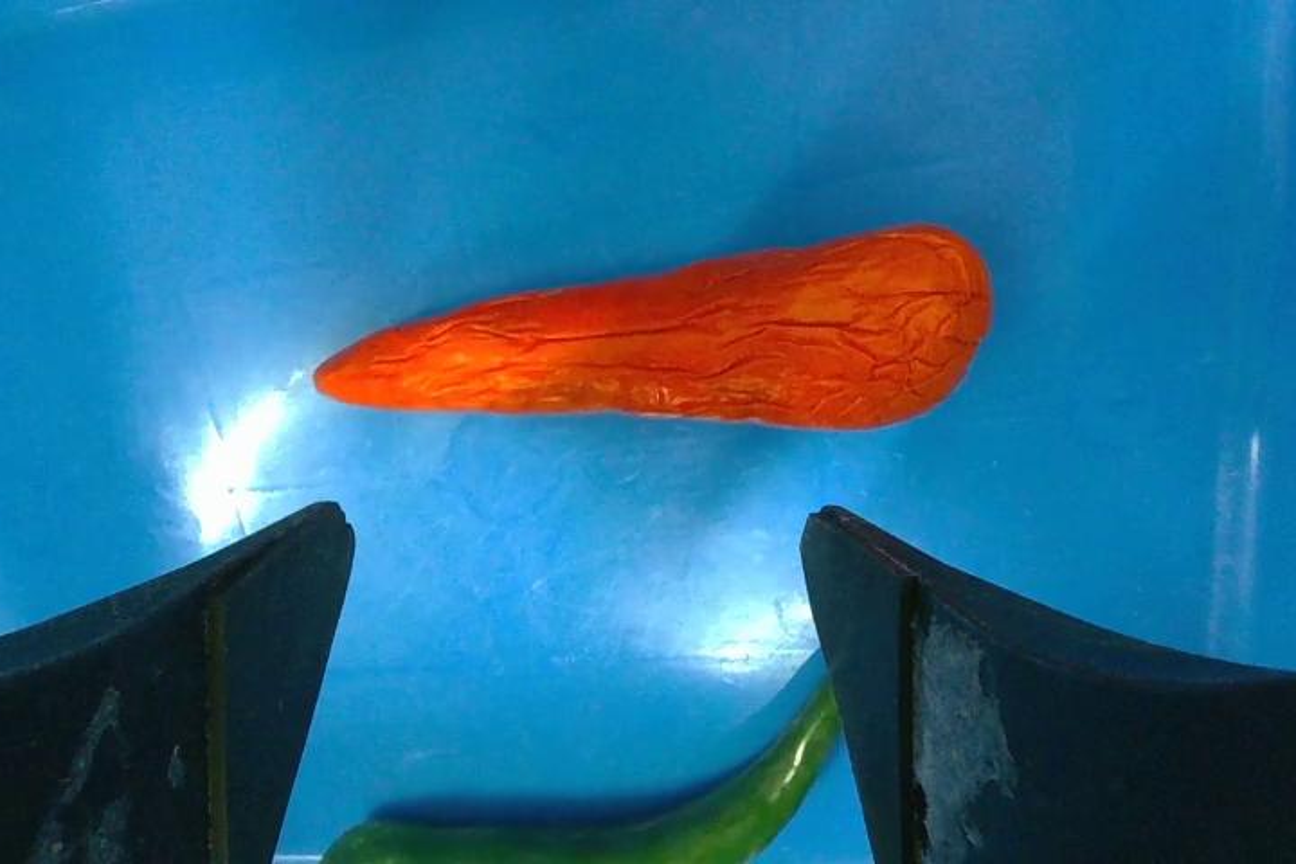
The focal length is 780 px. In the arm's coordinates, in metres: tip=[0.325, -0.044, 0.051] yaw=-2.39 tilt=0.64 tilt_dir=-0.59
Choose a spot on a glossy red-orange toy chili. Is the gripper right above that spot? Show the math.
Glossy red-orange toy chili: pixel (821, 337)
Where the gripper would land: (608, 465)
Gap right in the picture ≈ 0.044 m
Gap up in the picture ≈ 0.035 m
Picture right, in the arm's axes = (cos(yaw), sin(yaw)) = (cos(-2.39), sin(-2.39)) = (-0.731, -0.683)
Picture up, in the arm's axes = (-sin(yaw), cos(yaw)) = (0.683, -0.731)
Move = gap right · picture right + gap up · picture up = 0.044 · (-0.731, -0.683) + 0.035 · (0.683, -0.731) = (-0.008, -0.056) m
Target = tip + move = (0.325, -0.044) + (-0.008, -0.056) = (0.317, -0.100) m
Distance to move = √((-0.008)² + (-0.056)²) = 0.057 m
Lined up (within 0.02 m)? 0.057 ≥ 0.02, so no
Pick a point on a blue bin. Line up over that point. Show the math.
Blue bin: pixel (162, 189)
Where the gripper would land: (608, 465)
Gap right in the picture ≈ -0.107 m
Gap up in the picture ≈ 0.064 m
Picture right, in the arm's axes = (cos(yaw), sin(yaw)) = (cos(-2.39), sin(-2.39)) = (-0.731, -0.683)
Picture up, in the arm's axes = (-sin(yaw), cos(yaw)) = (0.683, -0.731)
Move = gap right · picture right + gap up · picture up = -0.107 · (-0.731, -0.683) + 0.064 · (0.683, -0.731) = (0.122, 0.026) m
Target = tip + move = (0.325, -0.044) + (0.122, 0.026) = (0.447, -0.018) m
Distance to move = √(0.122² + 0.026²) = 0.125 m
Lined up already (within 0.02 m)? 0.125 ≥ 0.02, so no
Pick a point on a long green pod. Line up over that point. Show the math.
Long green pod: pixel (720, 828)
Where the gripper would land: (608, 465)
Gap right in the picture ≈ 0.030 m
Gap up in the picture ≈ -0.094 m
Picture right, in the arm's axes = (cos(yaw), sin(yaw)) = (cos(-2.39), sin(-2.39)) = (-0.731, -0.683)
Picture up, in the arm's axes = (-sin(yaw), cos(yaw)) = (0.683, -0.731)
Move = gap right · picture right + gap up · picture up = 0.030 · (-0.731, -0.683) + (-0.094) · (0.683, -0.731) = (-0.086, 0.048) m
Target = tip + move = (0.325, -0.044) + (-0.086, 0.048) = (0.239, 0.004) m
Distance to move = √((-0.086)² + 0.048²) = 0.098 m
Lined up already (within 0.02 m)? 0.098 ≥ 0.02, so no
